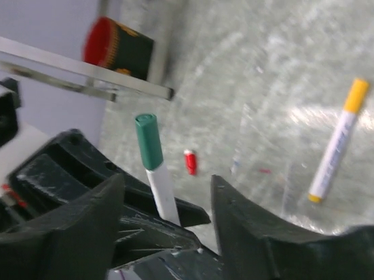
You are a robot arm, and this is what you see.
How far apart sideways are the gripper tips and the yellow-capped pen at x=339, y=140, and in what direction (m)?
Right by 0.160 meters
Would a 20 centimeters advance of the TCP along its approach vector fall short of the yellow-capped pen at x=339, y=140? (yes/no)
No
